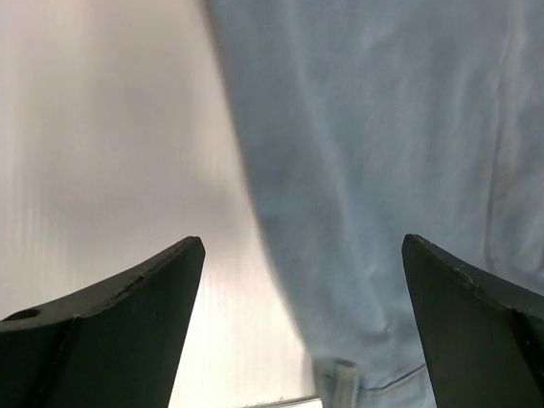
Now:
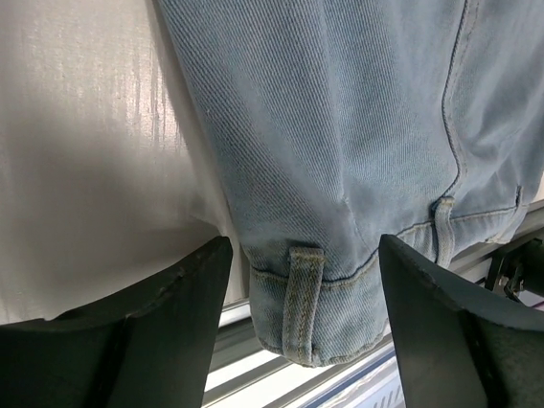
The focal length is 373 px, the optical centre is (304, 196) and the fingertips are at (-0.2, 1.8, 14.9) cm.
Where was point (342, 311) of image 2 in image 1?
out of view
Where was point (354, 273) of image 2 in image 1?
[386, 385]
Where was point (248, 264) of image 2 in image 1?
[318, 369]
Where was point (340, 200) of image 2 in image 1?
[381, 330]
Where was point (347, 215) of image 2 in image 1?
[386, 341]
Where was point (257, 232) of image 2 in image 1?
[318, 350]
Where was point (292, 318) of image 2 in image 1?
out of view
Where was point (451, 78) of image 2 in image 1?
[492, 228]
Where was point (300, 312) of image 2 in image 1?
out of view
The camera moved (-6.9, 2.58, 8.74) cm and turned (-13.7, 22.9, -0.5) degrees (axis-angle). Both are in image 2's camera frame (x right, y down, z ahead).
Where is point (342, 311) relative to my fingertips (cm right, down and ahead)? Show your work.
Same point in image 1: out of view, so can't triangulate
Depth by eye ≈ 16.0 cm
Right of the camera = (x - centre x) × depth / focal length = (342 - 304) × 16.0 / 373 = 1.6 cm
Down from the camera = (y - centre y) × depth / focal length = (311 - 196) × 16.0 / 373 = 4.9 cm
From the fingertips = (right, down, depth) - fingertips = (1.6, 4.9, 16.0) - (-0.2, 1.8, 14.9) = (1.8, 3.1, 1.1) cm
Would closing now pinch that exact spot? no
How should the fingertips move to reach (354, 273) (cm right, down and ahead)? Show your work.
Same point in image 1: (386, 385)
Lens distortion: small
Without the rotation = (386, 385) rotated by (13.7, -22.9, 0.5) degrees = (232, 282)
Parallax in x = 232 - 354 = -122 px
Pixels from centre = 232 - 304 = -72 px
Depth = (focal length × move right - pixels from centre × move ahead) / parallax = (373 × (-6.9) - (-72) × 8.74) / (-122) = (-2573.7 - (-629.28)) / (-122) = -1944.42 / (-122) = 15.9 cm
Right of the camera = (x - centre x) × depth / focal length = (354 - 304) × 15.9 / 373 = 2.1 cm
Down from the camera = (y - centre y) × depth / focal length = (273 - 196) × 15.9 / 373 = 3.3 cm
From the fingertips = (right, down, depth) - fingertips = (2.1, 3.3, 15.9) - (-0.2, 1.8, 14.9) = (2.3, 1.5, 1.0) cm
Would closing now pinch that exact spot? maybe
